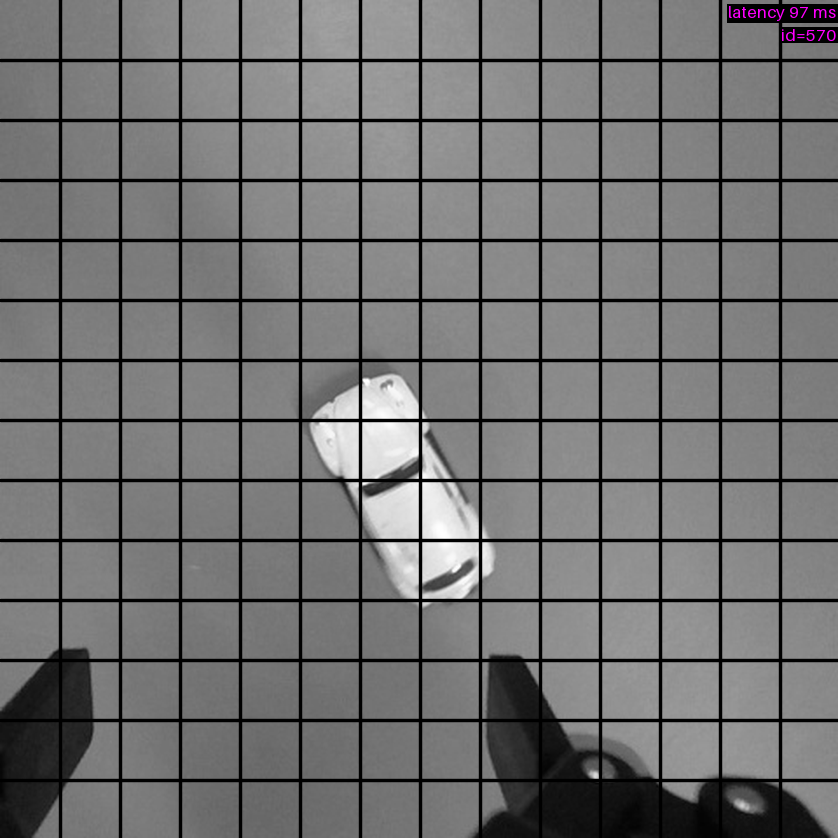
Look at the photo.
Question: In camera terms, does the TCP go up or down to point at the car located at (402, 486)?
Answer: up

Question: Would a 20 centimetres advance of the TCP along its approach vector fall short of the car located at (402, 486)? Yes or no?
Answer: no

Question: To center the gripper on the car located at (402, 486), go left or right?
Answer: right

